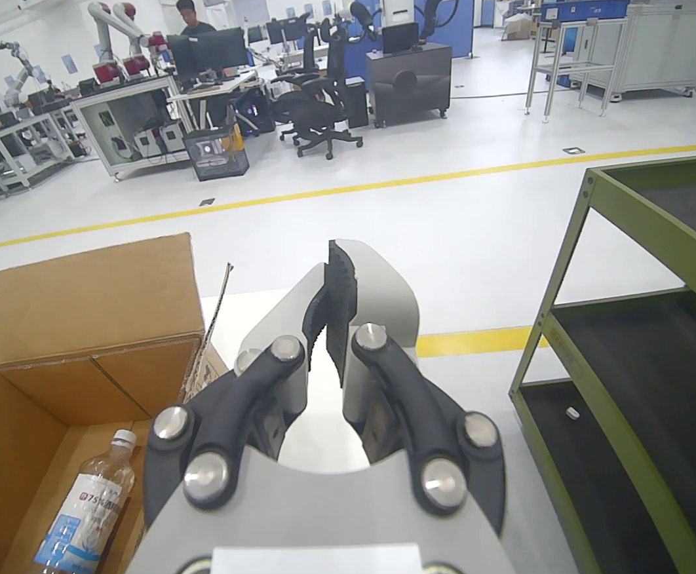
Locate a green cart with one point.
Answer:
(639, 350)

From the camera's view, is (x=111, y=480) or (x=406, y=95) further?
(x=406, y=95)

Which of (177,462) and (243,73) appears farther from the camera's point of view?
(243,73)

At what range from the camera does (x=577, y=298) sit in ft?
4.141

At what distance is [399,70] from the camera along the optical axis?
2.769 m

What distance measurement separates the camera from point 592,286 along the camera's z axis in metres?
1.298

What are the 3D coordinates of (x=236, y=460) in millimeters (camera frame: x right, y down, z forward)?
(-23, 35, 64)

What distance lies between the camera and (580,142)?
2.316m

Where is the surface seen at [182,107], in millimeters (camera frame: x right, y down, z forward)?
(-1534, -1641, 2665)

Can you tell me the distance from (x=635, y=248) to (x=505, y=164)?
1060 mm

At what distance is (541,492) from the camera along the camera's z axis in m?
0.827

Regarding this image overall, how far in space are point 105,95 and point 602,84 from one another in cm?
480.3

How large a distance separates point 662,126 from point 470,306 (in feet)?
8.905

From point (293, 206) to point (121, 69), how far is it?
109.13 inches

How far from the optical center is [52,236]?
2.481m

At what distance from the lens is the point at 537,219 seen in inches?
66.72

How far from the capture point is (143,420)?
45.5cm

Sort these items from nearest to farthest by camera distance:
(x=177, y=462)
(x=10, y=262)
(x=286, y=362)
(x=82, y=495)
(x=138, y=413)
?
(x=177, y=462)
(x=286, y=362)
(x=82, y=495)
(x=138, y=413)
(x=10, y=262)
